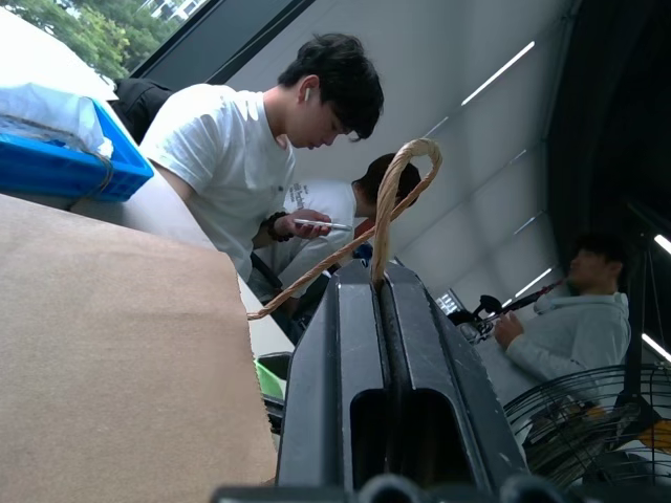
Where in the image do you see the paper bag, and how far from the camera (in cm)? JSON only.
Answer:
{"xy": [115, 355], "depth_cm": 16.4}

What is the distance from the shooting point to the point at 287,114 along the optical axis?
93.5 centimetres

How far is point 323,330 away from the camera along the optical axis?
0.228 ft

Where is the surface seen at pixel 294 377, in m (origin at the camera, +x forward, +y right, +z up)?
(0.063, -0.006, -0.019)

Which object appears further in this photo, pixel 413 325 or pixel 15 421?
pixel 15 421

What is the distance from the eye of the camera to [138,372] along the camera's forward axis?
16.4cm

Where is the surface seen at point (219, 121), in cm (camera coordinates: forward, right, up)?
(87.9, -24.9, 27.9)

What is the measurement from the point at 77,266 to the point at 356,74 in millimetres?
815

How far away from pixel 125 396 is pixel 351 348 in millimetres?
129

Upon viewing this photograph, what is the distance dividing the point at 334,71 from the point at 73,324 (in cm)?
82.5

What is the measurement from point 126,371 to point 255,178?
86.4 centimetres

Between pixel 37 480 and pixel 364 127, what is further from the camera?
pixel 364 127

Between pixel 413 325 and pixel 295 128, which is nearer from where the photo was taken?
pixel 413 325

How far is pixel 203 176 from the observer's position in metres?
0.866

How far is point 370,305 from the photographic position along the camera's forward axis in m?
0.073

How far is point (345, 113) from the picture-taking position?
904 mm

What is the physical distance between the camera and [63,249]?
0.560 ft

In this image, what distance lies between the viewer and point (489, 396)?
2.43 inches
